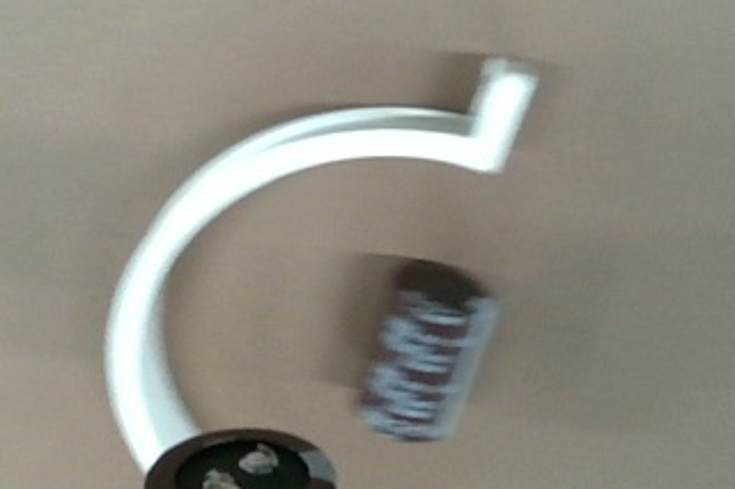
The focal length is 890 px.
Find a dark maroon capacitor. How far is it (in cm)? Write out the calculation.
Location: (439, 313)
Edges: (404, 439), (452, 267)
Size in the image = √((452 − 404)² + (439 − 267)²) = 179 px
Physical size ≈ 5.2 cm
Distance = focal length × physical size ÷ size in the image = 890 × 5.2 ÷ 179 = 25.9 cm
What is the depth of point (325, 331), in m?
0.283
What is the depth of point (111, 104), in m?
0.257
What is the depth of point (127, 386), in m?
0.272
